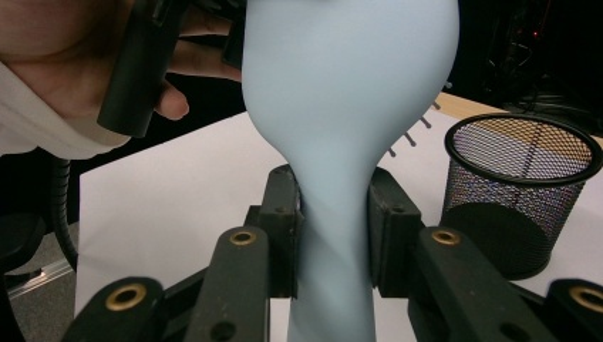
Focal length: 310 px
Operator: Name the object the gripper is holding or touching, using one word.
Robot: hairbrush
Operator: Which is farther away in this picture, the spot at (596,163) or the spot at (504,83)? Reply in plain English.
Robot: Seen from the camera, of the spot at (596,163) and the spot at (504,83) the further one is the spot at (504,83).
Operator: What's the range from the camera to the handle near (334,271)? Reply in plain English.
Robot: Relative to the camera, the handle near (334,271) sits at a depth of 3.3 inches.
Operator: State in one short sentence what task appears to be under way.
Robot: The gripper is picking up or moving a light blue hairbrush near a black mesh cup.
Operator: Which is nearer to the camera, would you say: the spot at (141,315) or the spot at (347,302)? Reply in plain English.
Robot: Depth-wise, of the spot at (141,315) and the spot at (347,302), the nearer is the spot at (141,315).
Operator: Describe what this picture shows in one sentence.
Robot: A black gripper holds a light blue hairbrush over a white surface, with a black mesh cup on the right and a person's hand at the upper left.
